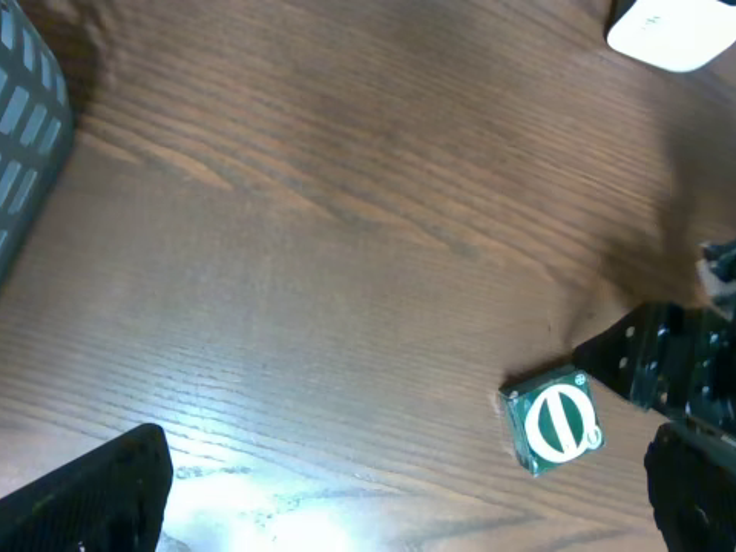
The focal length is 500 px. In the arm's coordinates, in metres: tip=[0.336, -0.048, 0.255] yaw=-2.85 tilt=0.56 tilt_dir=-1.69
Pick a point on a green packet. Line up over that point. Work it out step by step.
Green packet: at (548, 400)
Where the gripper would land: (310, 344)
Offset right in the picture ≈ 0.167 m
Offset up in the picture ≈ -0.041 m
Picture right, in the arm's axes = (cos(yaw), sin(yaw)) = (cos(-2.85), sin(-2.85)) = (-0.958, -0.287)
Picture up, in the arm's axes = (-sin(yaw), cos(yaw)) = (0.287, -0.958)
Move = offset right × picture right + offset up × picture up = 0.167 × (-0.958, -0.287) + (-0.041) × (0.287, -0.958) = (-0.172, -0.009) m
Target = tip + move = (0.336, -0.048) + (-0.172, -0.009) = (0.164, -0.057) m
Distance to move = √((-0.172)² + (-0.009)²) = 0.172 m
Already lined up (within 0.02 m)? 0.172 ≥ 0.02, so no
